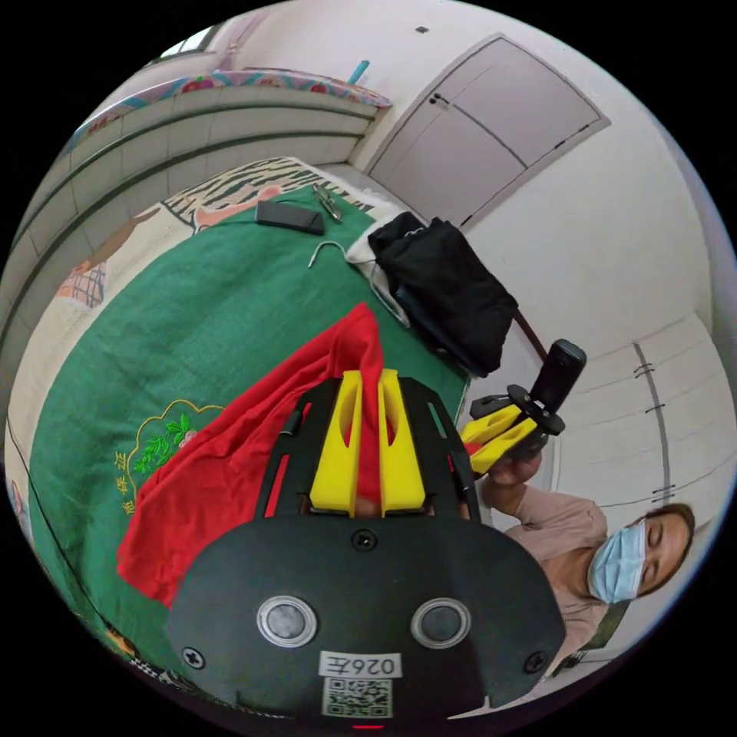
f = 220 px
Query: How far from the camera would you say the spot at pixel x=202, y=375 is?
A. 27.7 centimeters
B. 17.4 centimeters
C. 11.0 centimeters
D. 6.9 centimeters
Result: A
Query: In three-dimensional space, how far apart are the spot at pixel x=280, y=261 and the spot at pixel x=510, y=373?
A. 139.9 centimeters
B. 206.6 centimeters
C. 305.1 centimeters
D. 450.5 centimeters
Result: B
Query: What's the as-the-crow-flies distance from the spot at pixel x=408, y=296 to the spot at pixel x=202, y=375?
A. 20.6 centimeters
B. 42.7 centimeters
Result: B
Query: farther from camera: the spot at pixel x=510, y=373 than the spot at pixel x=378, y=235?
A. No
B. Yes
Result: B
Query: Which has more distance from the camera: the spot at pixel x=297, y=227 or the spot at pixel x=562, y=322?
A. the spot at pixel x=297, y=227
B. the spot at pixel x=562, y=322
Result: B
Query: What is the distance between the spot at pixel x=378, y=235 and the spot at pixel x=297, y=227, measured point to point?
A. 10.9 centimeters
B. 20.1 centimeters
C. 36.9 centimeters
D. 5.9 centimeters
Result: B
